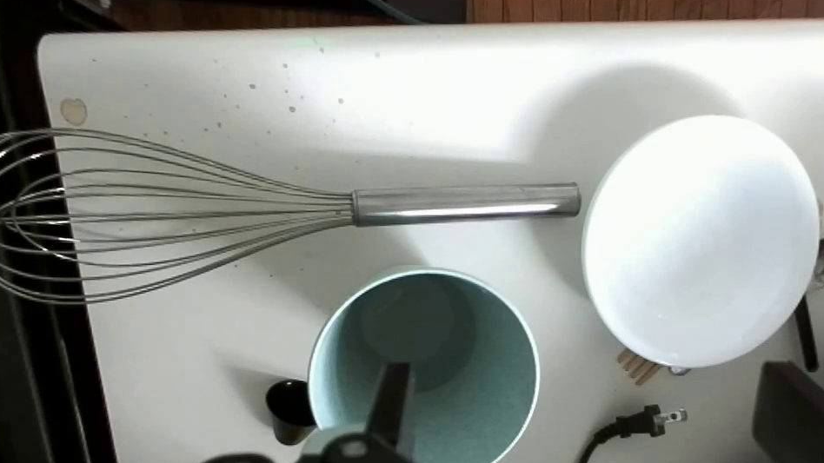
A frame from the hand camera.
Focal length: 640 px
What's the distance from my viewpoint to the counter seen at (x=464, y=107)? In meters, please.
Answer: 0.345 m.
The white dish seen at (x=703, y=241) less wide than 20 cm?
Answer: Yes.
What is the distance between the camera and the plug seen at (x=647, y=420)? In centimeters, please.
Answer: 39.7 cm.
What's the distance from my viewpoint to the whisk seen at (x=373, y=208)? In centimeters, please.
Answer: 32.2 cm.
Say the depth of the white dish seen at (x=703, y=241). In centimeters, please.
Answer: 36.6 cm.
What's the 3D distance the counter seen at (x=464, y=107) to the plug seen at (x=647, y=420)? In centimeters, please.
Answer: 21.8 cm.
